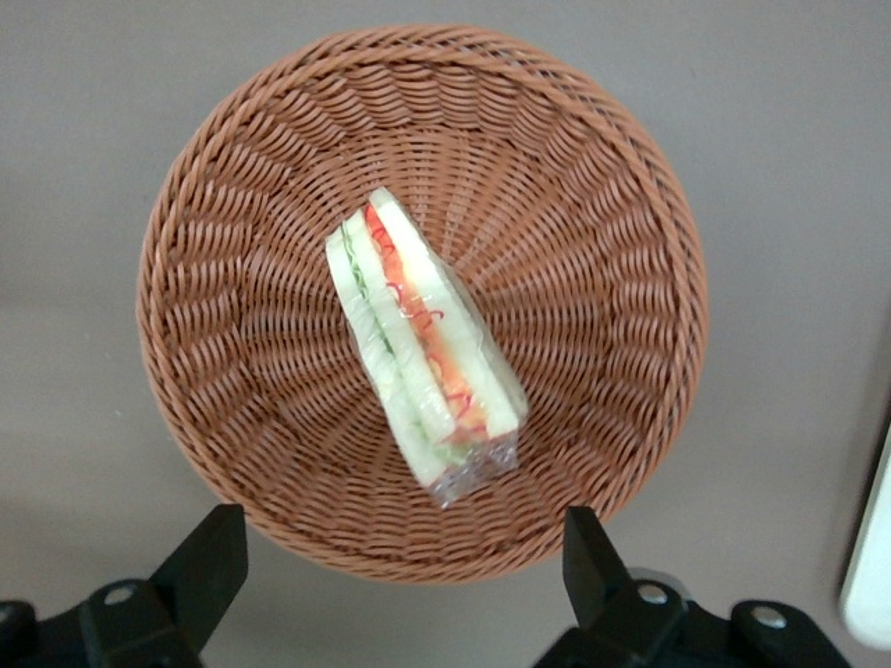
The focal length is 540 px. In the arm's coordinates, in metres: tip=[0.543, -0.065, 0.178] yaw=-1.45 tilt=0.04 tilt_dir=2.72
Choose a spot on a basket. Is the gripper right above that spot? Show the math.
Basket: pixel (238, 418)
Going straight down, the gripper lands at: (420, 447)
Error right in the image: about -0.114 m
Error up in the image: about -0.023 m (as if seen from straight overhead; perspective puts the point's pixel above the landing spot)
Image right, in the arm's axes = (cos(yaw), sin(yaw)) = (cos(-1.45), sin(-1.45)) = (0.121, -0.993)
Image up, in the arm's axes = (-sin(yaw), cos(yaw)) = (0.993, 0.121)
Move = error right * image right + error up * image up = -0.114 * (0.121, -0.993) + (-0.023) * (0.993, 0.121) = (-0.037, 0.110) m
Target = tip + move = (0.543, -0.065) + (-0.037, 0.110) = (0.506, 0.045) m
Length of the move = sqrt((-0.037)^2 + 0.110^2) = 0.116 m
Lined up (within 0.02 m)? 0.116 >= 0.02, so no
